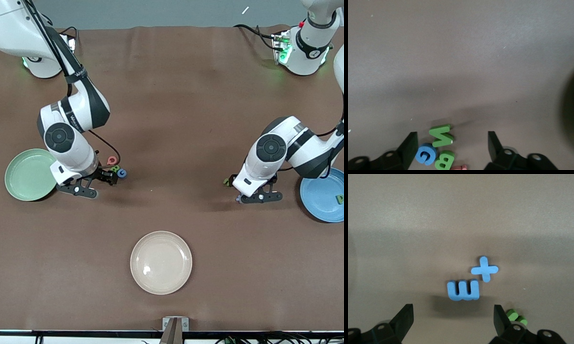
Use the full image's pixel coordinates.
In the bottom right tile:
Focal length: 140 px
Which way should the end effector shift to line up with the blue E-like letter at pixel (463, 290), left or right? Right.
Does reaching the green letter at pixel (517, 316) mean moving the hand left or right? Right.
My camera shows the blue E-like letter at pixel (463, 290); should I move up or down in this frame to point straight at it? Up.
